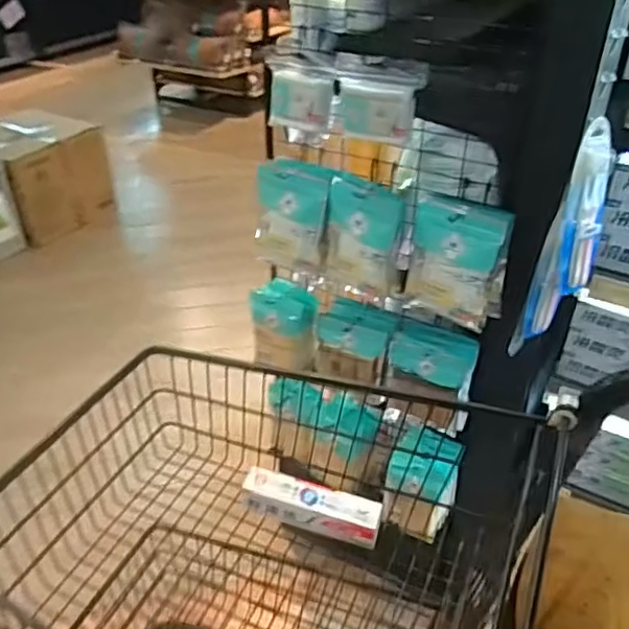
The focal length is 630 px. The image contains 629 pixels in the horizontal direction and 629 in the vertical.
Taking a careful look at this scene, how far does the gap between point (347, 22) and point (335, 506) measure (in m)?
0.690

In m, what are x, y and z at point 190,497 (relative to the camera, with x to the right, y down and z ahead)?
(-0.172, 0.254, 0.872)

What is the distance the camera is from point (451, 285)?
91.7 centimetres

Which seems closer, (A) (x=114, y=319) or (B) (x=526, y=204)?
(B) (x=526, y=204)

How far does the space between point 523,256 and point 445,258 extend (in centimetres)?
10.9

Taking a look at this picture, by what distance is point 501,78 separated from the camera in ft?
2.681

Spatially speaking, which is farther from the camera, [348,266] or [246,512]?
[348,266]

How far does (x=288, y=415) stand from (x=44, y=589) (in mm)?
681

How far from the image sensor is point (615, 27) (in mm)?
706

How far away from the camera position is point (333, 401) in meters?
1.337

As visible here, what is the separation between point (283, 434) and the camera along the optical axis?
1427 mm

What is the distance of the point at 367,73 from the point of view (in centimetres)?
85.9

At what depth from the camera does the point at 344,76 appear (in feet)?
2.902

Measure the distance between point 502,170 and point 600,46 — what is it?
210mm

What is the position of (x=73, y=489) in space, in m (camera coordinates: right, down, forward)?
(-0.296, 0.215, 0.773)

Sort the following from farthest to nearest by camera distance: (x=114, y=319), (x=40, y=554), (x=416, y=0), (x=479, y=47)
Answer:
1. (x=114, y=319)
2. (x=416, y=0)
3. (x=479, y=47)
4. (x=40, y=554)

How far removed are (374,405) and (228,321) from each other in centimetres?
162.6

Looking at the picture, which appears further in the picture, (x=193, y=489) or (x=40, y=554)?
(x=193, y=489)

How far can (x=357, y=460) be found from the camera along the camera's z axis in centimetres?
140.9

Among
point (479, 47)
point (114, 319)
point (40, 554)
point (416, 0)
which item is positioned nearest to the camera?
point (40, 554)

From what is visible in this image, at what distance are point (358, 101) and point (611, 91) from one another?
319mm

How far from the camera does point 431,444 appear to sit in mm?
1345

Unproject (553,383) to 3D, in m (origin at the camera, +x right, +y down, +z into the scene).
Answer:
(0.404, 0.118, 1.065)
